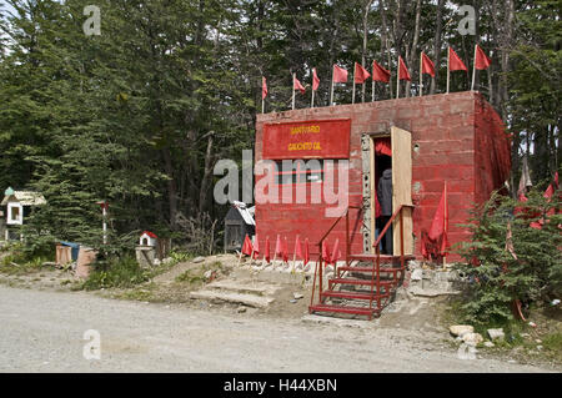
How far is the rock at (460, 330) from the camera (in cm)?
714.8
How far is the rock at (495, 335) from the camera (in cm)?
685.0
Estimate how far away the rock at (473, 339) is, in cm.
684.8
